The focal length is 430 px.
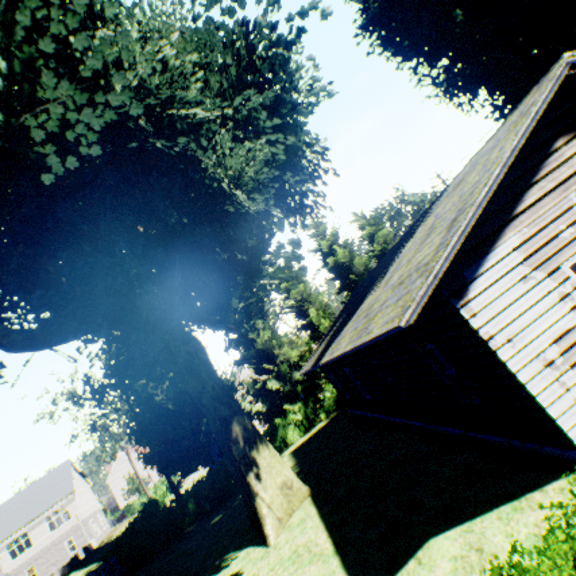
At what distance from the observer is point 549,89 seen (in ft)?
30.0

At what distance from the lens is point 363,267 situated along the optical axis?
38.7m

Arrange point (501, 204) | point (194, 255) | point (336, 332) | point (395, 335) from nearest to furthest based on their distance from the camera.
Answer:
point (501, 204)
point (395, 335)
point (194, 255)
point (336, 332)

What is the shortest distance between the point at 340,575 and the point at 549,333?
260 inches

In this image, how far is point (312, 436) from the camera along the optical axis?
29007 millimetres

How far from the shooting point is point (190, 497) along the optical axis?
2855 cm

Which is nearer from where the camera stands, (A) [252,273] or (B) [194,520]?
(A) [252,273]

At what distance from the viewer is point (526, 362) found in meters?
8.36

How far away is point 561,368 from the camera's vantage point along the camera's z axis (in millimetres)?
8372

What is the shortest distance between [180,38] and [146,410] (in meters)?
33.7

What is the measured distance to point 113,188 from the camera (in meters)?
13.6

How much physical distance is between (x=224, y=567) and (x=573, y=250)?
14.7 metres

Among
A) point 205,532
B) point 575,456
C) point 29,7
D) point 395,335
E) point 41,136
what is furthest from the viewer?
point 205,532

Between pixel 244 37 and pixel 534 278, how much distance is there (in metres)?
12.2

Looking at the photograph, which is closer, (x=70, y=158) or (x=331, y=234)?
(x=70, y=158)

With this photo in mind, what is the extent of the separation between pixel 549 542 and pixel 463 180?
9489mm

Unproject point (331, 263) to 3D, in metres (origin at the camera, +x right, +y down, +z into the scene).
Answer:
(3.50, -2.23, 37.92)

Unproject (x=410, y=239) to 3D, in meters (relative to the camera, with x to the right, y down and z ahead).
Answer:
(4.02, -1.70, 15.05)

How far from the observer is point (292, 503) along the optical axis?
16399mm

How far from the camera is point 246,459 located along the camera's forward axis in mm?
16367

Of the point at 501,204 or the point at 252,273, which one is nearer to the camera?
the point at 501,204

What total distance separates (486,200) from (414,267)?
210cm

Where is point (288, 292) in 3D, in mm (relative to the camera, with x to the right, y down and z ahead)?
(-205, 227, 37549)
